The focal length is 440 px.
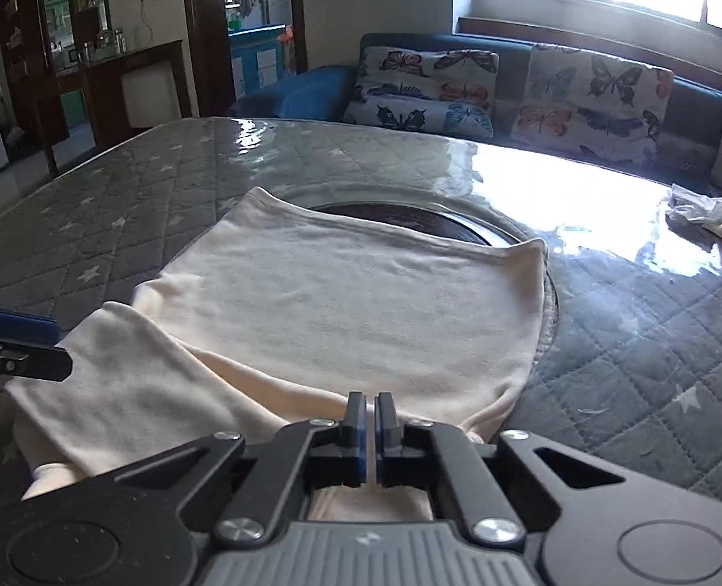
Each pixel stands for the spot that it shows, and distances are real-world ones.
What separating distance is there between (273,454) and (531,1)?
2.629 meters

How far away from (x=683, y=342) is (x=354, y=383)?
235 millimetres

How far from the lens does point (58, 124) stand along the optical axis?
10.672 feet

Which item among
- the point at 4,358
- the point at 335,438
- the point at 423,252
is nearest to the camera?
the point at 335,438

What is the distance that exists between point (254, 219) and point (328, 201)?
80mm

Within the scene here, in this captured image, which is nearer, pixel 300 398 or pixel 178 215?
pixel 300 398

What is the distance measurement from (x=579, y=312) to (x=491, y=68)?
163.5 cm

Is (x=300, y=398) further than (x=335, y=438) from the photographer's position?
Yes

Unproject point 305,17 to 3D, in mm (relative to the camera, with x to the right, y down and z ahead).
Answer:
(-294, -1436, 1931)

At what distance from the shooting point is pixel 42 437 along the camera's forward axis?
0.189 metres

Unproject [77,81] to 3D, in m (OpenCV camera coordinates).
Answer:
(-1.655, -1.236, 1.909)

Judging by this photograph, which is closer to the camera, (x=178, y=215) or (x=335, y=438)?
(x=335, y=438)

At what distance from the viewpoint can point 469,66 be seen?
1581mm

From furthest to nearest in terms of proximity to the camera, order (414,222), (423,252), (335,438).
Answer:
(414,222)
(423,252)
(335,438)

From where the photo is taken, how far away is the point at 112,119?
2.506m

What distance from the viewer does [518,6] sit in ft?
6.324

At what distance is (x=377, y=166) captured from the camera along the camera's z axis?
0.500 m

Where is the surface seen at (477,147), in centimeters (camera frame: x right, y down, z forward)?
(15.5, -19.6, 54.5)

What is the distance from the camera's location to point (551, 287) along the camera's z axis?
30.6cm

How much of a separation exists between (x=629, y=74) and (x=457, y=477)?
1837 mm

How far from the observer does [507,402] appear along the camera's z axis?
20.8 cm

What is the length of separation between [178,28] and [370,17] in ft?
4.363

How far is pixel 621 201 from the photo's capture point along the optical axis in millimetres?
423
